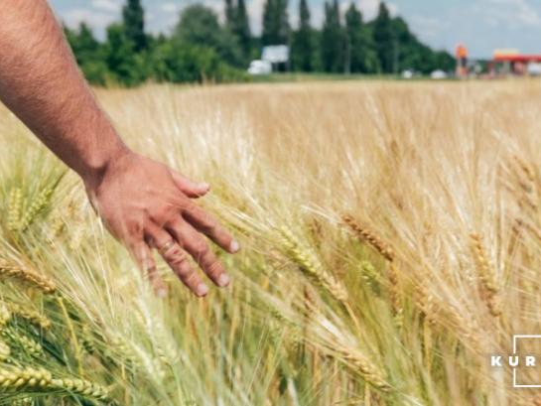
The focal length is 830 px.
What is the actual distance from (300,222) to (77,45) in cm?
2594

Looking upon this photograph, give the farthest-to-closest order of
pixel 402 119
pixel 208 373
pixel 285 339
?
pixel 402 119, pixel 285 339, pixel 208 373

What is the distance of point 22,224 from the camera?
144cm

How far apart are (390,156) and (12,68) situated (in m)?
0.91

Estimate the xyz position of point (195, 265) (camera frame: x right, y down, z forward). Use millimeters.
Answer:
(-130, 108, 1420)

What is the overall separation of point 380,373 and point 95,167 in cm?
47

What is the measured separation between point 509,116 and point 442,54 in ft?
224

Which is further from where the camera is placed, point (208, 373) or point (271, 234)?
point (271, 234)

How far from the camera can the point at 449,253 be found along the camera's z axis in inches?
47.6

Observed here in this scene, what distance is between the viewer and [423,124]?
2.14 m

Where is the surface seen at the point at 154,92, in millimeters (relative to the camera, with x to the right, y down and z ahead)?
(-488, -463, 3452)

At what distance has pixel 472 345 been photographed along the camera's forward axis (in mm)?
1071

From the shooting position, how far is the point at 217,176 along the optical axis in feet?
5.39

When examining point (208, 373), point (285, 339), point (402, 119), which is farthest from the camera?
point (402, 119)

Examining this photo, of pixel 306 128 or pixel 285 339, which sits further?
pixel 306 128

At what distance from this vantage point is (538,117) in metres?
2.84

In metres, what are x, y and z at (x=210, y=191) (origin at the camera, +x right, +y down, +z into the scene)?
(-0.11, -0.02, 1.51)

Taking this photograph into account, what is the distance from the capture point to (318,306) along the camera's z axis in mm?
1250

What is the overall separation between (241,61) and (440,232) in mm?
60751

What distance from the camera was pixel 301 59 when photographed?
216 ft

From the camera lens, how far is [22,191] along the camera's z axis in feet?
5.23

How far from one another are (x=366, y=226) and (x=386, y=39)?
6301 cm
